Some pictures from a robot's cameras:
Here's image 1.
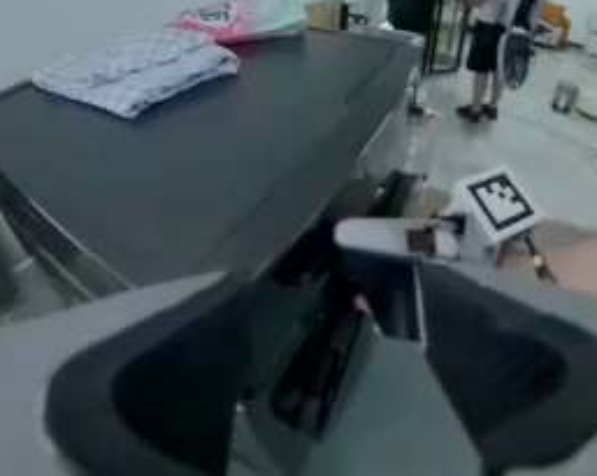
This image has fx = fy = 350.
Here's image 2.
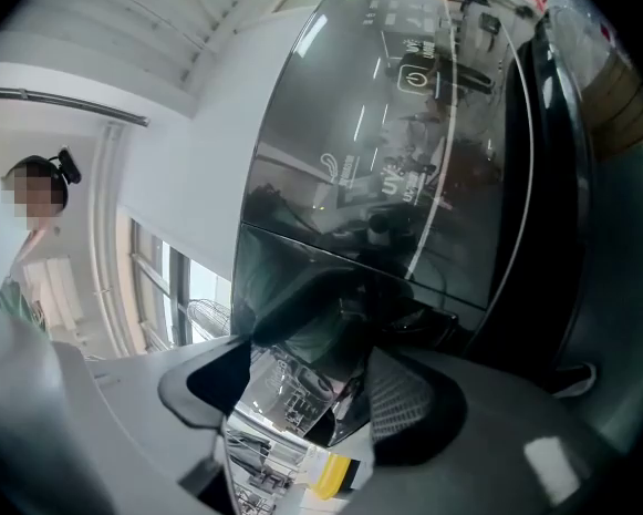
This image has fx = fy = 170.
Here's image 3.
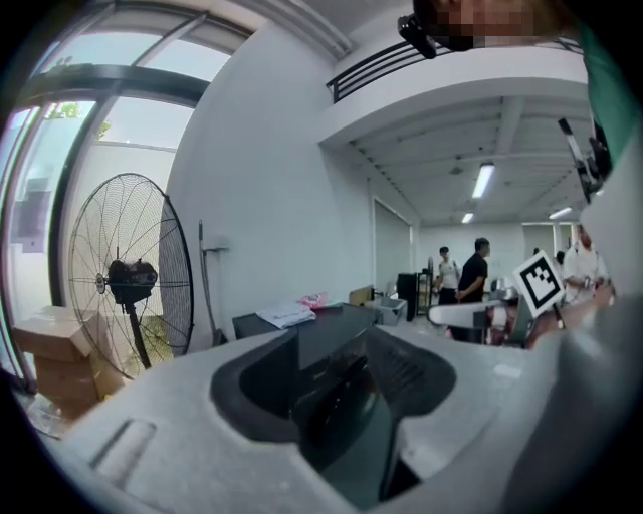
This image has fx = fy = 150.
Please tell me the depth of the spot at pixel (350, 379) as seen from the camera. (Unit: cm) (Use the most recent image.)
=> 46.6
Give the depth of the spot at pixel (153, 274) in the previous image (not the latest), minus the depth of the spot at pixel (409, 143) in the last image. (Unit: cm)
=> 26.3
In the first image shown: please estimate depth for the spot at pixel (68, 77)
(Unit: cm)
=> 38.8
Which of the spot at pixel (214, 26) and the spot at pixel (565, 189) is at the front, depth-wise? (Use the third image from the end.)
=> spot at pixel (214, 26)
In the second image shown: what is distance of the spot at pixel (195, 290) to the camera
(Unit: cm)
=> 159.0
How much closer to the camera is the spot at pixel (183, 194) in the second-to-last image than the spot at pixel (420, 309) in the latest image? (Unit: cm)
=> 221.9
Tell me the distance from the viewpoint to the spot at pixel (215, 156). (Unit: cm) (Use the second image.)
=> 93.6
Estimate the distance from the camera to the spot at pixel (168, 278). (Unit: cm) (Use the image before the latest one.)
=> 156.5
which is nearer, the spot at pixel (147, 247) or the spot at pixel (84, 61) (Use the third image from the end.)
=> spot at pixel (147, 247)
